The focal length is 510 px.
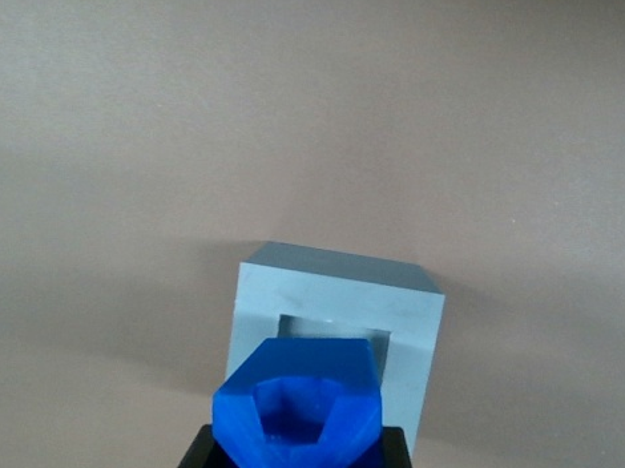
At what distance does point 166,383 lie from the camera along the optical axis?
1.012ft

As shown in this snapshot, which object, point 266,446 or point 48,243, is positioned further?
point 48,243

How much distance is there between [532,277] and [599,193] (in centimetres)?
6.0

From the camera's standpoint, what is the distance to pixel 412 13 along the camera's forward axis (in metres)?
0.279

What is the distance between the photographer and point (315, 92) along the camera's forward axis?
0.286 metres

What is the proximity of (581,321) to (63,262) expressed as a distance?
306 mm

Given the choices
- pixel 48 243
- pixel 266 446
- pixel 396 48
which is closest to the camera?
pixel 266 446

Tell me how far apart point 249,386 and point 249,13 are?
215mm

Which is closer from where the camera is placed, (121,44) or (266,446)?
(266,446)

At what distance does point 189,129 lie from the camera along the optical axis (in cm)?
29.2

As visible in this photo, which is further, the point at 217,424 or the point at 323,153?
the point at 323,153

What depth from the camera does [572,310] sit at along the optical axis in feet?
0.959

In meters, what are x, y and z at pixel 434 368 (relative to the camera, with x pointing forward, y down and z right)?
(0.300, 0.081, 0.073)

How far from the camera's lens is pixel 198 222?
0.974 feet

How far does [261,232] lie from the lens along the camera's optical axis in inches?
11.66

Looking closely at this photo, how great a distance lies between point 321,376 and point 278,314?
7.7 centimetres

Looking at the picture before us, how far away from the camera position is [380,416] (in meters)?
0.137

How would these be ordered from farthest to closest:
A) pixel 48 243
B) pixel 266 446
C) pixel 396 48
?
pixel 48 243, pixel 396 48, pixel 266 446

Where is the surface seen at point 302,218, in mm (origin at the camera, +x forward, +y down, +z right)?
(294, -8, -5)

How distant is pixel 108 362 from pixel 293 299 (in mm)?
151

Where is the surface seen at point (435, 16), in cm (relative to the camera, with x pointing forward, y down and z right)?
(27.9, -11.7, 6.6)

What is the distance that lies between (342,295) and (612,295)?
0.178 m

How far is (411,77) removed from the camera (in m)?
0.283
